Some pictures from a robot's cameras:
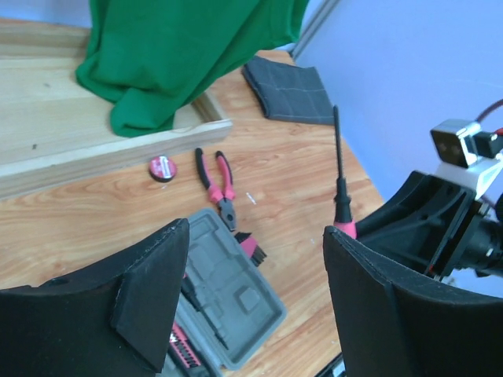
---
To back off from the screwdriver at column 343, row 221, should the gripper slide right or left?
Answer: Left
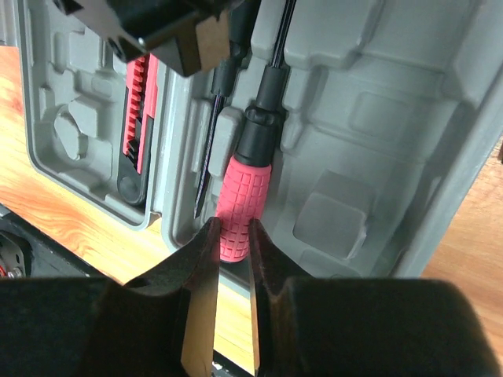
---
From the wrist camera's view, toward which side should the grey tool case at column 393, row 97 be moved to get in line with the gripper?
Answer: Left
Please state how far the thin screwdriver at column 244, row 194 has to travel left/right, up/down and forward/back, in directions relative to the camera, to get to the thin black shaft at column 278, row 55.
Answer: 1 centimeter right, 5 centimeters up and 2 centimeters back
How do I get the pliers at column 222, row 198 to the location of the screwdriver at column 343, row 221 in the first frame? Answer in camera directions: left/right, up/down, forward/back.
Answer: 14 centimeters right, 2 centimeters down and 22 centimeters back
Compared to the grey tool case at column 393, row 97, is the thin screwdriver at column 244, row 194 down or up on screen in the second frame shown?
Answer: Down
